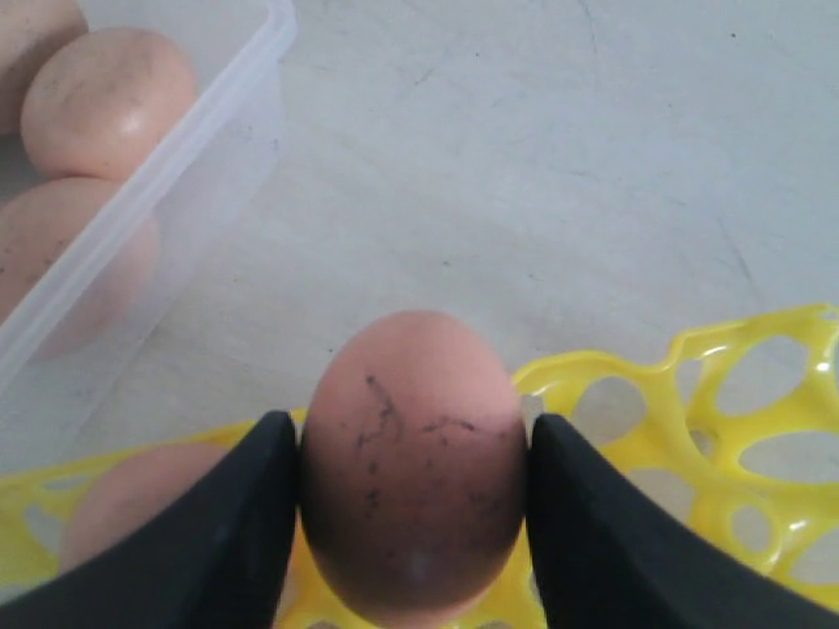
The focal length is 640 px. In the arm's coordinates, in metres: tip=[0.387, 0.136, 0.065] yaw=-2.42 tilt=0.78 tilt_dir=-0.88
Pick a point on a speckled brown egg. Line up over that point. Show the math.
Speckled brown egg: at (413, 473)
Where the gripper would land: (413, 458)
Error right in the picture ≈ -0.001 m
Error up in the picture ≈ -0.006 m
Picture right, in the arm's axes = (cos(yaw), sin(yaw)) = (cos(-2.42), sin(-2.42)) = (-0.751, -0.661)
Picture up, in the arm's axes = (-sin(yaw), cos(yaw)) = (0.661, -0.751)
Move = error right · picture right + error up · picture up = -0.001 · (-0.751, -0.661) + (-0.006) · (0.661, -0.751) = (-0.003, 0.005) m
Goal = tip + move = (0.387, 0.136) + (-0.003, 0.005) = (0.384, 0.141) m
Length of the move = √((-0.003)² + 0.005²) = 0.006 m
Lined up already (within 0.02 m)? 0.006 < 0.02, so yes
